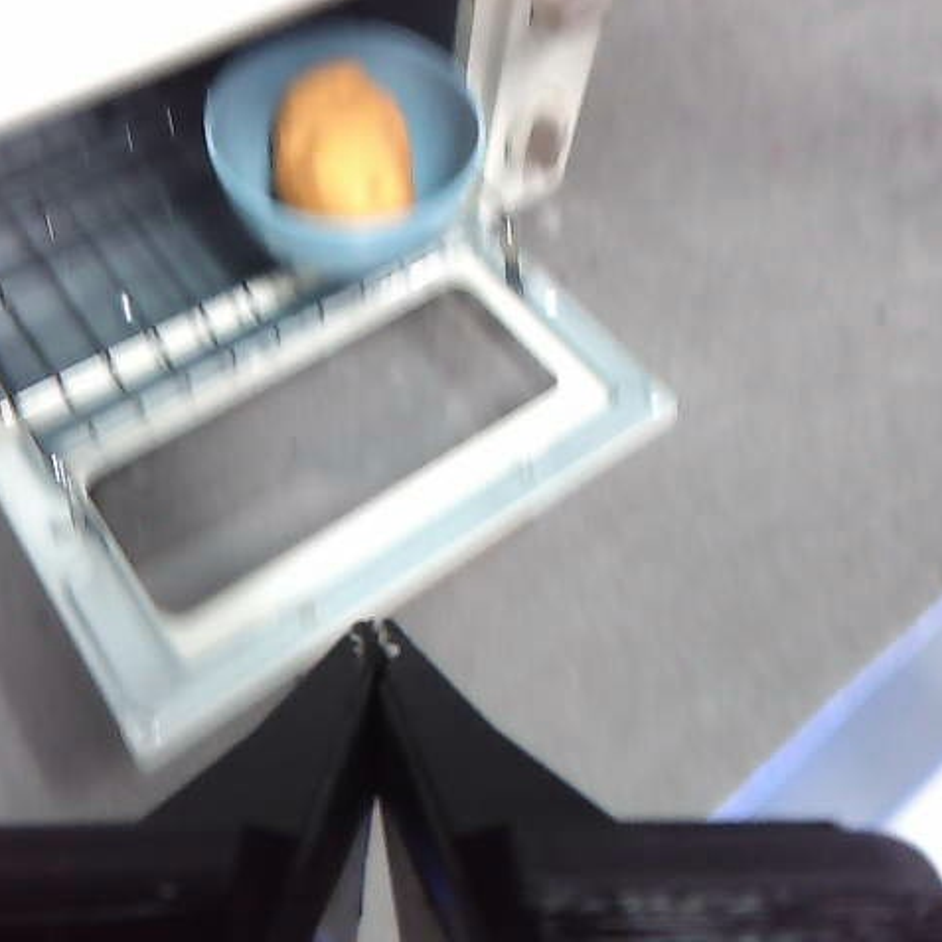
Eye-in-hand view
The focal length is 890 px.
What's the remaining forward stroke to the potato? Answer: about 0.321 metres
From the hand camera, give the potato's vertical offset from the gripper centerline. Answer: 0.069 metres up
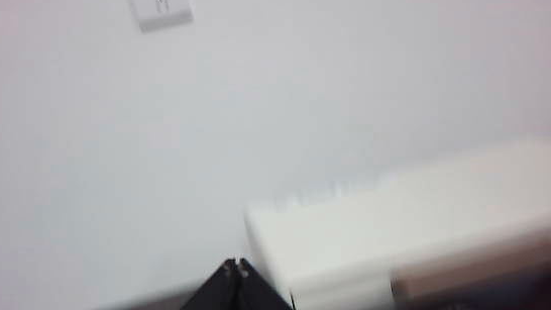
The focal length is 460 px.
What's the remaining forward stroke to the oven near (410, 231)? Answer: about 0.234 metres
